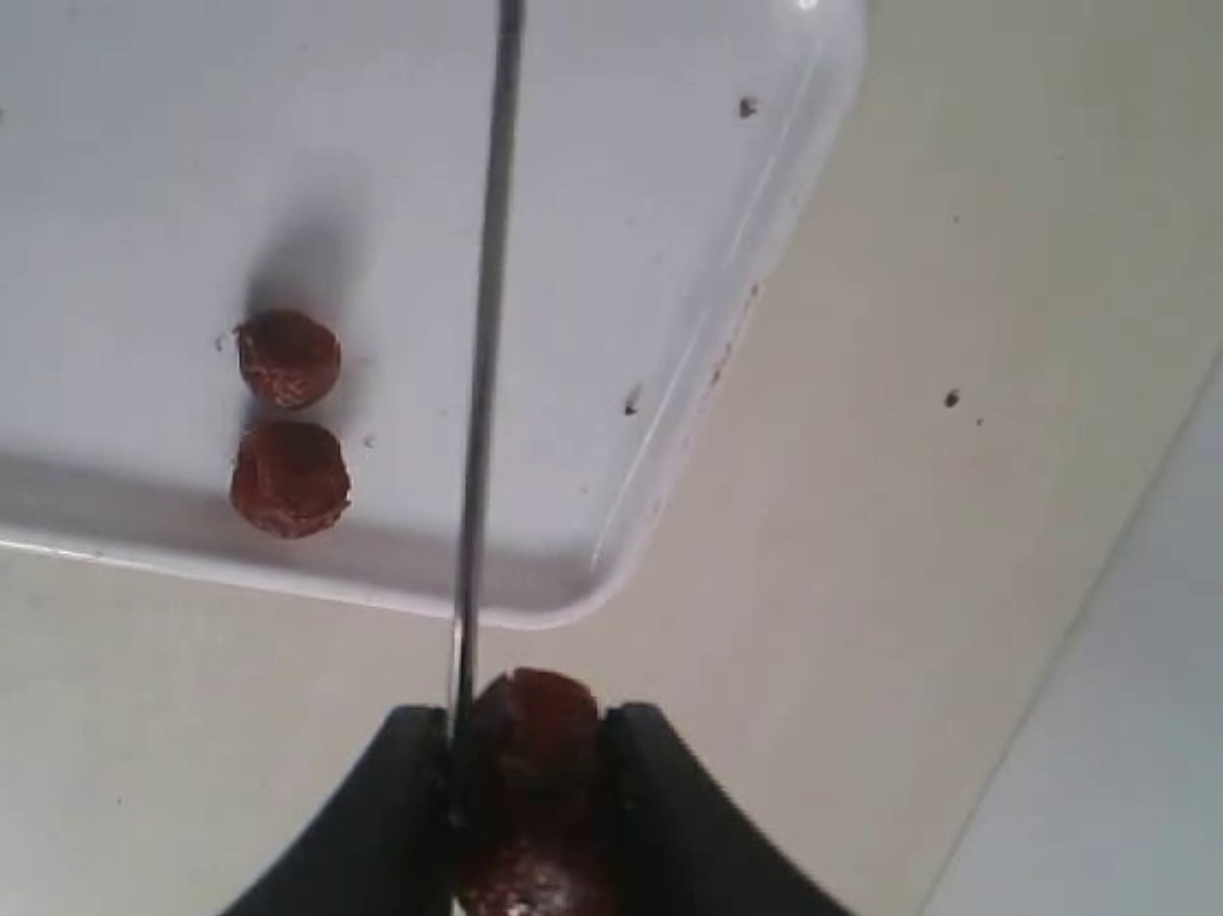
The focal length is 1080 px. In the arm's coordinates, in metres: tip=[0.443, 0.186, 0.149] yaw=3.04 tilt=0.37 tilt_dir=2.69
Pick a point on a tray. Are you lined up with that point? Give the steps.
Tray: pixel (69, 187)
Where the gripper would land: (530, 789)
Gap right in the image ≈ -0.041 m
Gap up in the image ≈ 0.032 m
Image right, in the arm's axes = (cos(yaw), sin(yaw)) = (cos(3.04), sin(3.04)) = (-0.995, 0.101)
Image up, in the arm's axes = (-sin(yaw), cos(yaw)) = (-0.101, -0.995)
Move = gap right * image right + gap up * image up = -0.041 * (-0.995, 0.101) + 0.032 * (-0.101, -0.995) = (0.038, -0.036) m
Goal = tip + move = (0.443, 0.186) + (0.038, -0.036) = (0.481, 0.150) m
Length of the move = sqrt(0.038^2 + (-0.036)^2) = 0.052 m
Lined up (within 0.02 m)? 0.052 >= 0.02, so no
